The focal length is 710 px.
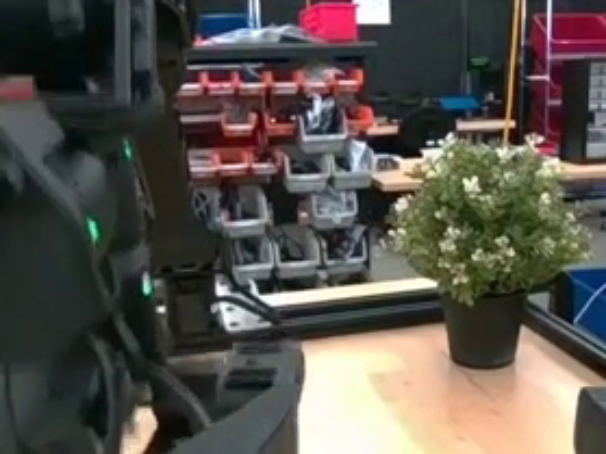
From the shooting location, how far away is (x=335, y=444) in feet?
1.754

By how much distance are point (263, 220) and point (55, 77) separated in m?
2.087

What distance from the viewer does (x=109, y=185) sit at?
0.241m

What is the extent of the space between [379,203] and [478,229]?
6.272ft

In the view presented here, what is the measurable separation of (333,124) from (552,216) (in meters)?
1.751

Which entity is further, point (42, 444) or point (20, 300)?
point (42, 444)

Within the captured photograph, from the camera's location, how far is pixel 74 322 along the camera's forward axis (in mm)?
211

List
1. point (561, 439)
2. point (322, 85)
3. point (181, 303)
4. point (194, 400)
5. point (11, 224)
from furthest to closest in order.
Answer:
point (322, 85) → point (181, 303) → point (561, 439) → point (194, 400) → point (11, 224)

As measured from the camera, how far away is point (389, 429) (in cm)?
55.1

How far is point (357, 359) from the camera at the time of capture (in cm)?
69.9

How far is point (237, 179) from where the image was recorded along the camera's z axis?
2.319 metres

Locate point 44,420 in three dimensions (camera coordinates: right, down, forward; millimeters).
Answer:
(-90, 68, 250)

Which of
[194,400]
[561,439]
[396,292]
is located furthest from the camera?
[396,292]

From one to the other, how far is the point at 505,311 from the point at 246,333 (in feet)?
0.935

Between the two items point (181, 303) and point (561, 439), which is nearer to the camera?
point (561, 439)

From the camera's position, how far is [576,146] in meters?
2.593

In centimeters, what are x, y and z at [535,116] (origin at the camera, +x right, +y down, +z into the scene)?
(135.9, -64.2, 406.0)

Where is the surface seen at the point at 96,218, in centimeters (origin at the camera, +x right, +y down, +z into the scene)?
(-6.1, -0.2, 21.8)

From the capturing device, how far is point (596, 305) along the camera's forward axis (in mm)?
2702

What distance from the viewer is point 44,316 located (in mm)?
210

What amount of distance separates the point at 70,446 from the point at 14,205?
92mm

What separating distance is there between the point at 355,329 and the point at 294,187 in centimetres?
154.0

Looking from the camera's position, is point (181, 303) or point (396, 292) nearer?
point (181, 303)
